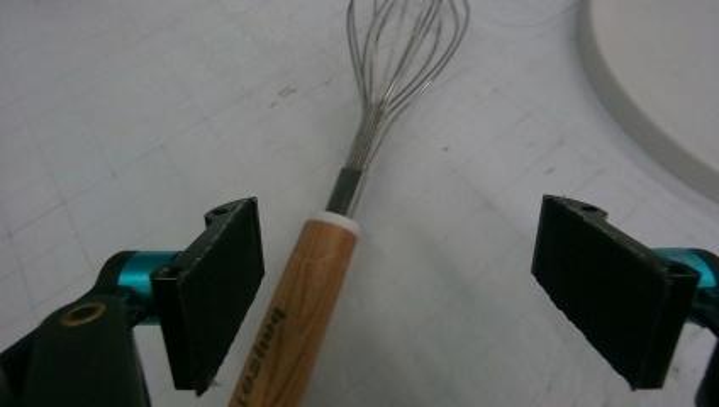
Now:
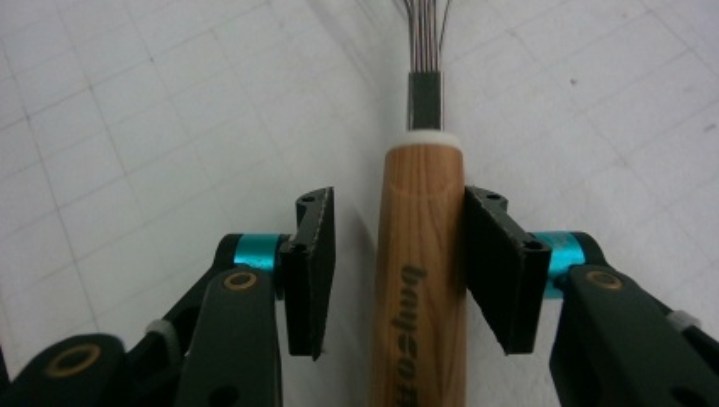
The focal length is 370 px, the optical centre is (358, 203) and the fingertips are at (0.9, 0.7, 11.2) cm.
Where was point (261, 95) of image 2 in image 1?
[203, 192]
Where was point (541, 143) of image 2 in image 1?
[425, 199]
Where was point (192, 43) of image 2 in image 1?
[147, 158]
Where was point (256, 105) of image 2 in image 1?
[199, 200]
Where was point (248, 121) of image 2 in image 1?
[193, 212]
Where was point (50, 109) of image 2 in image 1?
[29, 225]
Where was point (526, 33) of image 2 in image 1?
[406, 117]
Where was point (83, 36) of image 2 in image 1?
[59, 163]
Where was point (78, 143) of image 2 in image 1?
[53, 250]
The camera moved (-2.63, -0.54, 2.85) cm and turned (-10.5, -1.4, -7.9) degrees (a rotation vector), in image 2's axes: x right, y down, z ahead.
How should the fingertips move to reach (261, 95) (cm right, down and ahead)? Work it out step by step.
In image 1: (203, 192)
Lens distortion: small
With the camera's turn undone = (203, 192) rotated by (10.5, 1.4, 7.9) degrees = (217, 102)
Shift in x = 217 - 261 = -44 px
Pixels from centre = 217 - 358 = -141 px
Depth = (focal length * move right - pixels from centre * move ahead) / shift = (370 * (-2.63) - (-141) * 2.85) / (-44) = (-973.1 - (-401.85)) / (-44) = -571.25 / (-44) = 13.0 cm
Right of the camera = (x - centre x) * depth / focal length = (261 - 358) * 13.0 / 370 = -3.4 cm
Down from the camera = (y - centre y) * depth / focal length = (95 - 203) * 13.0 / 370 = -3.8 cm
From the fingertips = (right, down, depth) - fingertips = (-3.4, -3.8, 13.0) - (0.9, 0.7, 11.2) = (-4.3, -4.5, 1.8) cm
Between the fingers? no
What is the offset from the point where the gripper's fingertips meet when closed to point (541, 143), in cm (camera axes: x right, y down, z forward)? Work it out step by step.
In image 1: (425, 199)
Lens distortion: small
With the camera's turn undone = (425, 199) rotated by (10.5, 1.4, 7.9) degrees = (440, 141)
Shift in x = 440 - 541 = -101 px
Pixels from centre = 440 - 358 = 82 px
Depth = (focal length * move right - pixels from centre * move ahead) / shift = (370 * (-2.63) - 82 * 2.85) / (-101) = (-973.1 - 233.7) / (-101) = -1206.8 / (-101) = 11.9 cm
Right of the camera = (x - centre x) * depth / focal length = (541 - 358) * 11.9 / 370 = 5.9 cm
Down from the camera = (y - centre y) * depth / focal length = (143 - 203) * 11.9 / 370 = -1.9 cm
From the fingertips = (right, down, depth) - fingertips = (5.9, -1.9, 11.9) - (0.9, 0.7, 11.2) = (5.0, -2.6, 0.7) cm
Between the fingers? no
